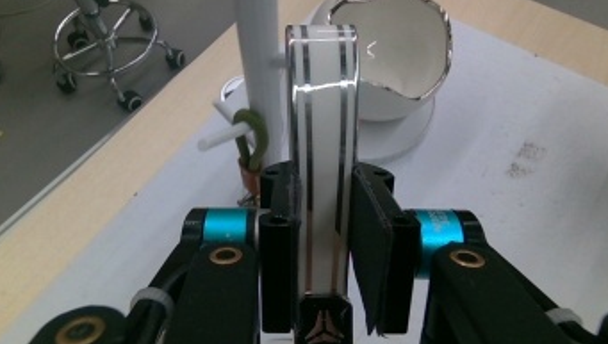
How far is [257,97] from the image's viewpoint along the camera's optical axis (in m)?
0.220

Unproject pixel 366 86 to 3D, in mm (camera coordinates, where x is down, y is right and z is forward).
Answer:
(-71, 51, 322)

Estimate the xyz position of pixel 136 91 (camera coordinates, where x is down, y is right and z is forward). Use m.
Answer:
(-0.253, -0.528, 1.188)

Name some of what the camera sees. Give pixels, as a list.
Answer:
- green ring (252, 138)

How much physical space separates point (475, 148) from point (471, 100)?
0.204 feet

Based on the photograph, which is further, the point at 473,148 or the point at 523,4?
the point at 523,4

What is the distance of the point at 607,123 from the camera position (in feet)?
1.383

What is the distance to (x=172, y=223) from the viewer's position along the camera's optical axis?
35.3 cm

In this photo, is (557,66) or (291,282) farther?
(557,66)

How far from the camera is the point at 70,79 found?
116.5cm

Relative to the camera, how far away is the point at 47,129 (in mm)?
1126

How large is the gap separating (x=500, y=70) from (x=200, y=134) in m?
0.345

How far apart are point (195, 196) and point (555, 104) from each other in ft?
1.295

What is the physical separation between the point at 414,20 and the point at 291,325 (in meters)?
0.368

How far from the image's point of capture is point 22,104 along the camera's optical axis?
1.166 m

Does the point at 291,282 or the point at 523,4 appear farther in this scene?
the point at 523,4

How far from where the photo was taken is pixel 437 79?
1.168 ft

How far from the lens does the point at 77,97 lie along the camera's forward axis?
1181 mm
